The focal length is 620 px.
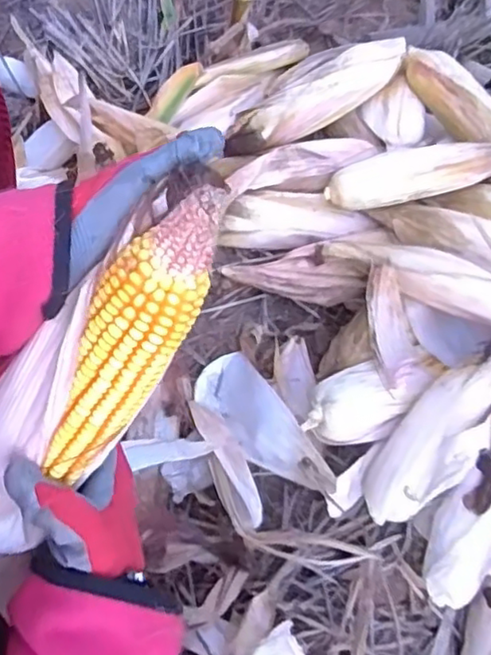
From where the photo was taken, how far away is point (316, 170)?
0.806m

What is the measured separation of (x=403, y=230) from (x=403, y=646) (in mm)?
447

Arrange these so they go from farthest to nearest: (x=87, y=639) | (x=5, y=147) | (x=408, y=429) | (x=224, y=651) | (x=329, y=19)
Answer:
(x=329, y=19) → (x=408, y=429) → (x=224, y=651) → (x=5, y=147) → (x=87, y=639)

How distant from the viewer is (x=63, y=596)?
0.348 meters

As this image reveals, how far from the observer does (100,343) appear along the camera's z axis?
11.92 inches

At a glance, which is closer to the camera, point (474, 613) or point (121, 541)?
point (121, 541)

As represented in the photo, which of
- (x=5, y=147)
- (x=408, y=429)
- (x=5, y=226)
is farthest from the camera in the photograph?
(x=408, y=429)

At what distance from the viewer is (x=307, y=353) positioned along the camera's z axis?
31.70 inches

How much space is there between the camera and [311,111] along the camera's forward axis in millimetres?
792

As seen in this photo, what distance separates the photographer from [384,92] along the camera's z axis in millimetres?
838

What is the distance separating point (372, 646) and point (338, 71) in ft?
2.135

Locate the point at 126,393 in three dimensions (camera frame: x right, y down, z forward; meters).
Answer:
(-0.062, 0.031, 0.318)

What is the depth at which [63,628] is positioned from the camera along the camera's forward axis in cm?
33.9

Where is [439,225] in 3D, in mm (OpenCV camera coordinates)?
(223, -127, 766)

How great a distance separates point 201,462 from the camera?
74.7 centimetres

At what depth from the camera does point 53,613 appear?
1.123ft

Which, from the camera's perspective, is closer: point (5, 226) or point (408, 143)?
point (5, 226)

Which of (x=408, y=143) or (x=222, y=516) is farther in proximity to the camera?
(x=408, y=143)

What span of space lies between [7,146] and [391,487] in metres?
0.516

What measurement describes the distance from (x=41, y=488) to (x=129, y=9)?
0.736 meters

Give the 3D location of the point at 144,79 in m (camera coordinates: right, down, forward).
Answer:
(-0.146, -0.363, 0.839)

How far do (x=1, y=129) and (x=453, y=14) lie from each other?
796 millimetres
